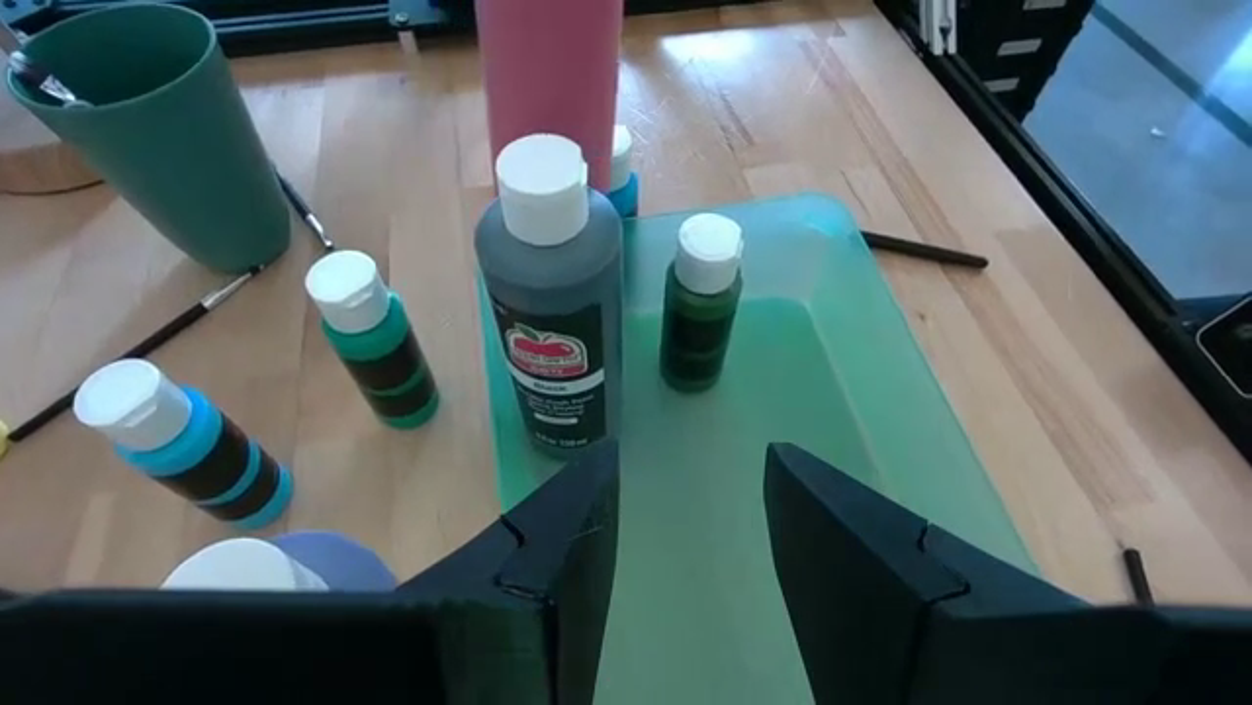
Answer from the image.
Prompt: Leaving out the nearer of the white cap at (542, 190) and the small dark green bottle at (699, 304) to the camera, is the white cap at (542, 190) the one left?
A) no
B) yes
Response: A)

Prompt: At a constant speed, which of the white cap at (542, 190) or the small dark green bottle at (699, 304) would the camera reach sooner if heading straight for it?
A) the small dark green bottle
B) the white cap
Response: B)

